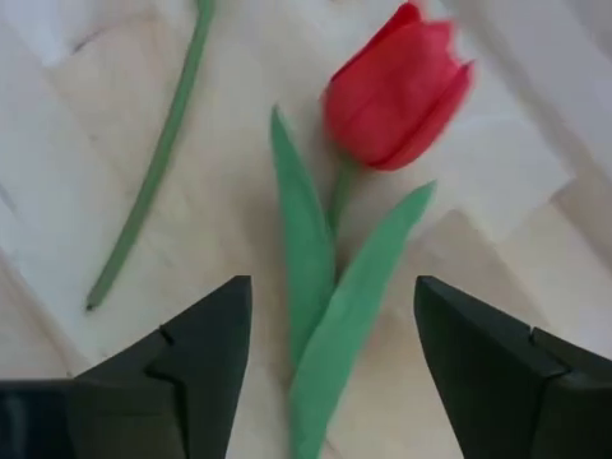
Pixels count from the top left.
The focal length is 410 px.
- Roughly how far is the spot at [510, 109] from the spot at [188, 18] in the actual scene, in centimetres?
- Straight line: 12.9 centimetres.
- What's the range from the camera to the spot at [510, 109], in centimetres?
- Approximately 16.6 centimetres.
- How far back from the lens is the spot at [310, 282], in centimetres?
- About 14.5 centimetres from the camera.
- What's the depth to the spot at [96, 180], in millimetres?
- About 145 millimetres.
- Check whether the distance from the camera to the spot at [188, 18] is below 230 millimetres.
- Yes.
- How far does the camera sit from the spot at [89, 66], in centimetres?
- Close to 14.5 centimetres.
